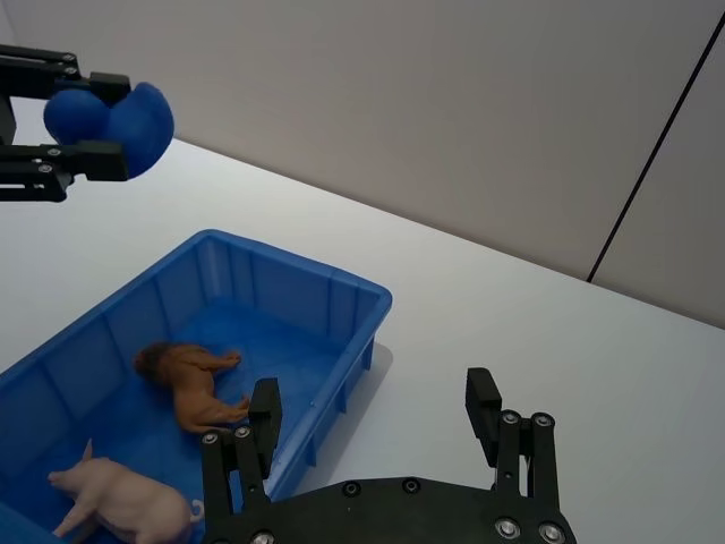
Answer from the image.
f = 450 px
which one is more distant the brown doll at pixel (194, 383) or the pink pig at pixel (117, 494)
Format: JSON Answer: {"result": "brown doll"}
